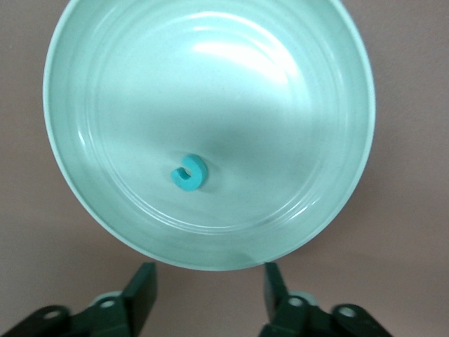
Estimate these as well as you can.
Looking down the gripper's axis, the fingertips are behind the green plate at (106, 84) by 2.0 centimetres.
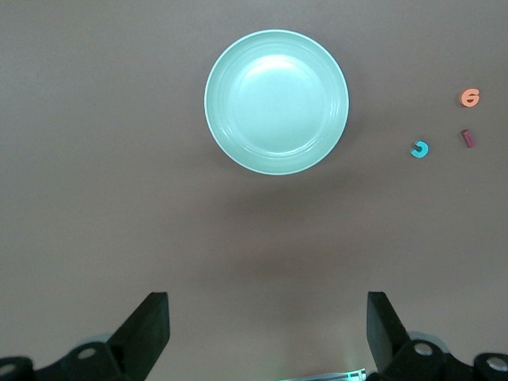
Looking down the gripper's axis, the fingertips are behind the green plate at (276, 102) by 34.4 centimetres.
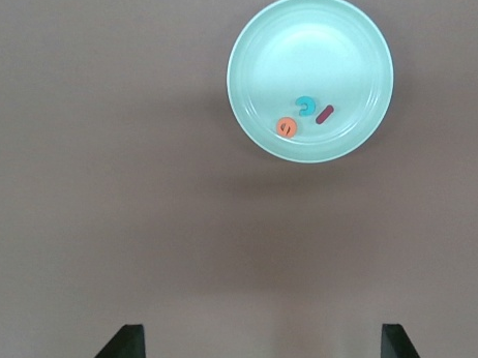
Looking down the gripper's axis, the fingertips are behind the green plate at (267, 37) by 32.9 centimetres.
